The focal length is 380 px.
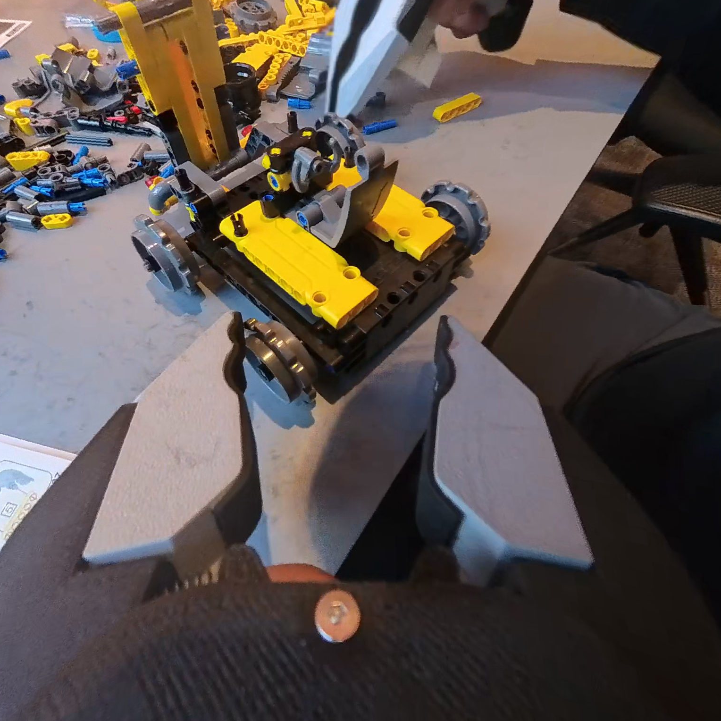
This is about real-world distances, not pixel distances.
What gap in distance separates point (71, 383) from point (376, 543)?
0.479 ft

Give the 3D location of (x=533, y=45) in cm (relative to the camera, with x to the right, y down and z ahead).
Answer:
(14.6, -26.9, 32.4)

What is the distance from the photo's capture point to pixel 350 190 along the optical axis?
0.401 feet

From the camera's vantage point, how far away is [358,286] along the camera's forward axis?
14.3 centimetres

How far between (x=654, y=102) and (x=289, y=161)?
914 mm

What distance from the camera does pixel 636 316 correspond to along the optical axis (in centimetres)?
29.4

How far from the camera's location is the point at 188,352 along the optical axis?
0.342 feet

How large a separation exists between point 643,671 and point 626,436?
6.75 inches

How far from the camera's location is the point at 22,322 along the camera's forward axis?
0.175 meters

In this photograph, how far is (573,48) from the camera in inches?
12.71

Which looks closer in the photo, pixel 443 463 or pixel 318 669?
pixel 318 669

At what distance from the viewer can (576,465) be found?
7.8 centimetres

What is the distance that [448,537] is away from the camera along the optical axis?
0.236ft

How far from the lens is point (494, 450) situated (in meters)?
0.080

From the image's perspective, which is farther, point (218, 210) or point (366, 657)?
point (218, 210)

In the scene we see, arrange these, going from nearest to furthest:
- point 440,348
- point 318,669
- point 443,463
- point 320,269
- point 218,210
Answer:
point 318,669 → point 443,463 → point 440,348 → point 320,269 → point 218,210

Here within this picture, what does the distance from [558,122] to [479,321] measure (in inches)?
7.42

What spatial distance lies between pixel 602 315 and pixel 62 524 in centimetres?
33.3

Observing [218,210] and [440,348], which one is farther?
[218,210]

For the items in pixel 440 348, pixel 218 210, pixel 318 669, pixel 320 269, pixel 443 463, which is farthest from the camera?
pixel 218 210

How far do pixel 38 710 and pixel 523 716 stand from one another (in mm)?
54

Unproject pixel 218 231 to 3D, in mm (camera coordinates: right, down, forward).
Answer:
(-67, -61, 174)

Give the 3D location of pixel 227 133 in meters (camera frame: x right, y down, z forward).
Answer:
(-0.073, -0.123, 0.198)
